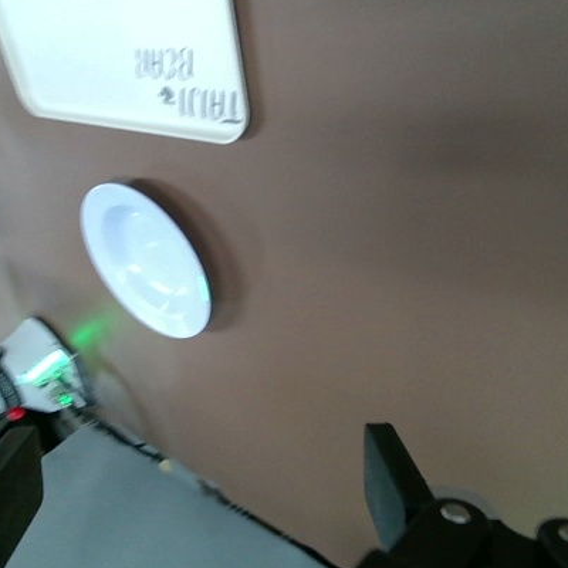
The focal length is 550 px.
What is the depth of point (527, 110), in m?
0.345
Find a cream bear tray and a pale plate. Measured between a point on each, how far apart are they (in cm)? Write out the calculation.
Cream bear tray: pixel (110, 2), depth: about 53.6 cm
Pale plate: pixel (146, 261), depth: about 72.0 cm
Gap across the image: about 26.5 cm
Depth gap = 72.0 - 53.6 = 18.4 cm
Straight-line distance = sqrt(gap across the image^2 + depth gap^2) = sqrt(26.5^2 + 18.4^2) = 32.3 cm
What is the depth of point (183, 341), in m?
0.784
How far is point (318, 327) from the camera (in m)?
0.577
